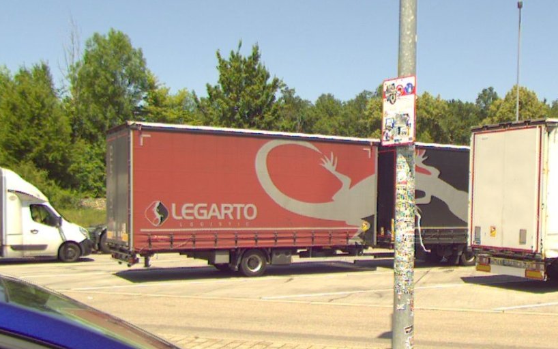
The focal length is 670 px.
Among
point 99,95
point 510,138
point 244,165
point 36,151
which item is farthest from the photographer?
point 99,95

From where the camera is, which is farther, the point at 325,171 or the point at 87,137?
the point at 87,137

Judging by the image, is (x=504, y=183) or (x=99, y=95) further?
(x=99, y=95)

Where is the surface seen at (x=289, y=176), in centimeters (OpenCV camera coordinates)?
(32, 8, 1970)

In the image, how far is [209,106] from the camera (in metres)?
45.4

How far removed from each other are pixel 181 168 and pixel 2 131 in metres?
23.2

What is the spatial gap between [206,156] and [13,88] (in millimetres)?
30279

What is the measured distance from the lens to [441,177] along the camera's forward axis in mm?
22273

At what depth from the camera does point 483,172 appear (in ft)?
56.3

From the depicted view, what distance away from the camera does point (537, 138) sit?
15582mm

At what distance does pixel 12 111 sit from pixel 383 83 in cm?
3517

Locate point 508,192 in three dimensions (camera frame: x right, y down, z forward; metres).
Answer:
(5.68, 0.42, 16.35)

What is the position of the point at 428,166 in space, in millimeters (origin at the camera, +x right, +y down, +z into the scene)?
(4969, -229, 22194)

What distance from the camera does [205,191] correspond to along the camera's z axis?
18498 millimetres

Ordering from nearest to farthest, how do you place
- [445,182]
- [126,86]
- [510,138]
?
[510,138] < [445,182] < [126,86]

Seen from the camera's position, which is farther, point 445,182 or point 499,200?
point 445,182

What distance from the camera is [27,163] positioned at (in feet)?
111

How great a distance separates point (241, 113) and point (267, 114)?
9.57 feet

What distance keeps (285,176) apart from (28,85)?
2473 cm

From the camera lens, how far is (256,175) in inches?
756

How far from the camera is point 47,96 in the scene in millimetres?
41409

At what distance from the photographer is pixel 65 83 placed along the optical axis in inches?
1961

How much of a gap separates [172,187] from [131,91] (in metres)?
25.5
